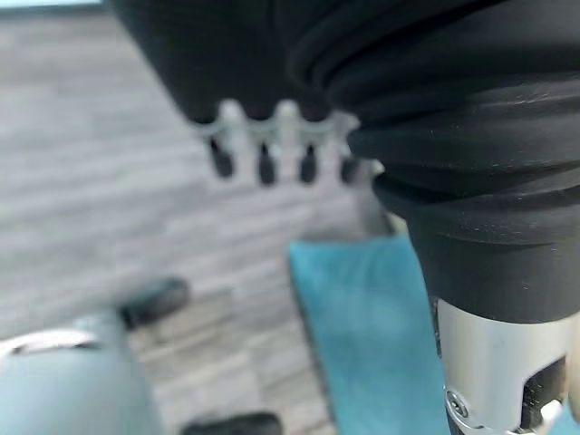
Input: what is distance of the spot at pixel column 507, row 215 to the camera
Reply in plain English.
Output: Judging by eye, the spot at pixel column 507, row 215 is 59 mm from the camera.
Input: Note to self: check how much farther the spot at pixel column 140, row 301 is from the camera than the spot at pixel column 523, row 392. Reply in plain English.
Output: Relative to the camera, the spot at pixel column 140, row 301 is deeper than the spot at pixel column 523, row 392 by 410 mm.
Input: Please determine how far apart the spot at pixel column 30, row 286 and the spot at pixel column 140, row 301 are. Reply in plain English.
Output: The vector from the spot at pixel column 30, row 286 to the spot at pixel column 140, row 301 has a length of 179 mm.
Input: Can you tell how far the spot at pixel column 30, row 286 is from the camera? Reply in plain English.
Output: The image puts the spot at pixel column 30, row 286 at a depth of 483 mm.
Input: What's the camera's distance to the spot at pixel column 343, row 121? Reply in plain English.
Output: The spot at pixel column 343, row 121 appears at a camera distance of 153 mm.
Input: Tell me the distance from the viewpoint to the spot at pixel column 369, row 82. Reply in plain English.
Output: From where the picture was taken, the spot at pixel column 369, row 82 is about 65 mm away.
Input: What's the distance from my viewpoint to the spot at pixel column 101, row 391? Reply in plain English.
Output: Measured from the camera, the spot at pixel column 101, row 391 is 199 mm away.
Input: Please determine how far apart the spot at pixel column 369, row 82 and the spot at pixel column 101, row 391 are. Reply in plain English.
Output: The distance from the spot at pixel column 369, row 82 to the spot at pixel column 101, row 391 is 250 mm.
